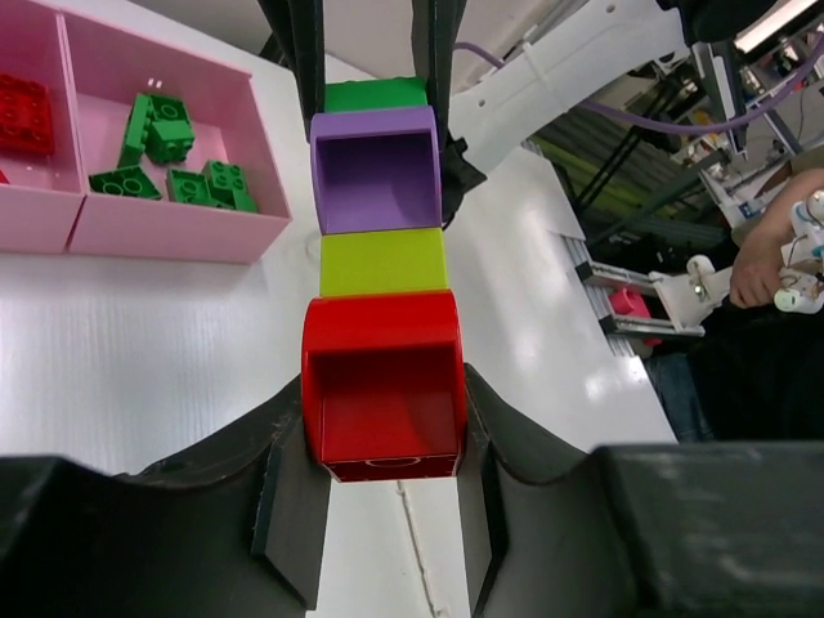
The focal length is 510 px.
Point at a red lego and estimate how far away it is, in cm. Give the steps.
Location: (381, 380)
Endpoints: (377, 295), (388, 477)
Apparent size = sqrt((388 - 377)**2 + (477 - 295)**2) = 182 px
Actual size ~ 4.4 cm
Depth = focal length * actual size / apparent size = 510 * 4.4 / 182 = 12.3 cm
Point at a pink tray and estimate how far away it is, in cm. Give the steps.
Location: (116, 65)
Endpoints: (176, 49), (180, 259)
Apparent size = sqrt((180 - 176)**2 + (259 - 49)**2) = 210 px
Actual size ~ 18.1 cm
Depth = focal length * actual size / apparent size = 510 * 18.1 / 210 = 44.0 cm
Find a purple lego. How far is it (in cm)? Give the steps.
Location: (376, 166)
Endpoints: (312, 174), (438, 166)
Apparent size = sqrt((438 - 312)**2 + (174 - 166)**2) = 126 px
Actual size ~ 3.2 cm
Depth = focal length * actual size / apparent size = 510 * 3.2 / 126 = 13.0 cm
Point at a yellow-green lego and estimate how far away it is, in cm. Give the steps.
Location: (395, 260)
Endpoints: (321, 267), (445, 258)
Apparent size = sqrt((445 - 321)**2 + (267 - 258)**2) = 124 px
Actual size ~ 3.1 cm
Depth = focal length * actual size / apparent size = 510 * 3.1 / 124 = 12.8 cm
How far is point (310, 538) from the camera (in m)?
0.110
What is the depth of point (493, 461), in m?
0.077
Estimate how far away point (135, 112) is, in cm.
41.4
